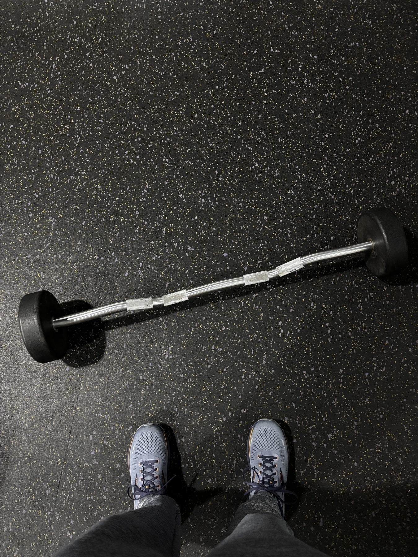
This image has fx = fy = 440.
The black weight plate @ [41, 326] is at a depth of 46.5 in.
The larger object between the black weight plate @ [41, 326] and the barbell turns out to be the barbell.
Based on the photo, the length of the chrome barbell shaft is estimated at 35.1 in.
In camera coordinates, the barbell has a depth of 47.9 in.
